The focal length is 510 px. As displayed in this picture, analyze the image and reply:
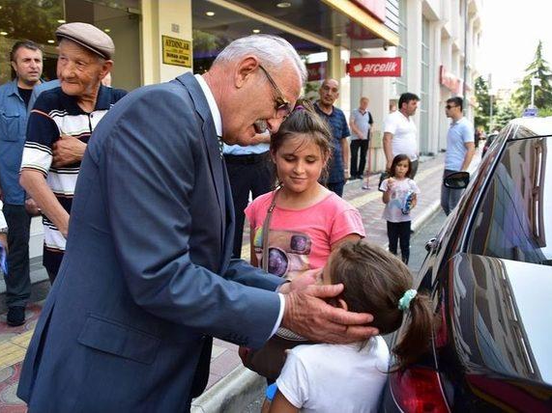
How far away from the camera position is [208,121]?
1279mm

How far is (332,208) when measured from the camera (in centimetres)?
223

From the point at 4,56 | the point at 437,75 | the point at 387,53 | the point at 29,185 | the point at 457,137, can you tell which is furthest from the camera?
the point at 437,75

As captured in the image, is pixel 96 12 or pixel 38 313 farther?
pixel 96 12

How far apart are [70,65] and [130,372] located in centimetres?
152

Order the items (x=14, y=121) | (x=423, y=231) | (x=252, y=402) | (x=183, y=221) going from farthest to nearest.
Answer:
1. (x=423, y=231)
2. (x=14, y=121)
3. (x=252, y=402)
4. (x=183, y=221)

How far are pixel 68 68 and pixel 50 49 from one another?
4.41 meters

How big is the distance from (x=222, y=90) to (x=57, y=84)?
6.75ft

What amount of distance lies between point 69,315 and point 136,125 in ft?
1.62

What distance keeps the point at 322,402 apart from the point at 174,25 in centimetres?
608

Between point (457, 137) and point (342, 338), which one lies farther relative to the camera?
point (457, 137)

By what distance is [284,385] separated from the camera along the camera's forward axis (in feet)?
4.89

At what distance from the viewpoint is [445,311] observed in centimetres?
150

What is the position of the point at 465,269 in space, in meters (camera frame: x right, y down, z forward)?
(0.63, 0.21, 1.71)

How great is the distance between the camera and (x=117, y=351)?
4.00ft

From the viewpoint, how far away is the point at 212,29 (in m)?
8.80

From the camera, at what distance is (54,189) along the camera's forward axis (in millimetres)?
2392

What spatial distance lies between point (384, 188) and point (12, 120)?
364cm

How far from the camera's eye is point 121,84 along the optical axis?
6753 millimetres

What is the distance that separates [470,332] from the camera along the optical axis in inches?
51.9

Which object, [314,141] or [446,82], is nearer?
[314,141]

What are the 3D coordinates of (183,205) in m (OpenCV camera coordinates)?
(-0.22, 0.00, 1.20)

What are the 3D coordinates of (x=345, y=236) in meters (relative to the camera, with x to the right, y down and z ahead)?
(0.29, 0.13, 2.16)
